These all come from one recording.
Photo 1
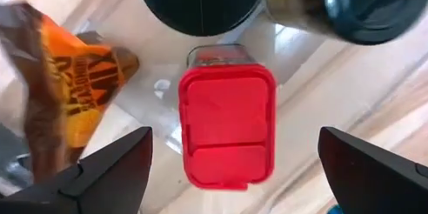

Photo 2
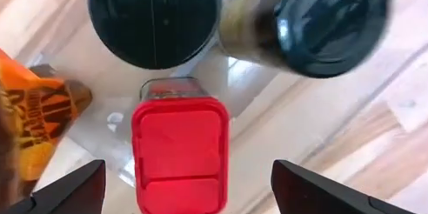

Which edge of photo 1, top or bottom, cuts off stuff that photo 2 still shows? Top
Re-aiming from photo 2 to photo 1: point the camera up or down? Down
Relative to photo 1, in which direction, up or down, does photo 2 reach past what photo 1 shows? Up
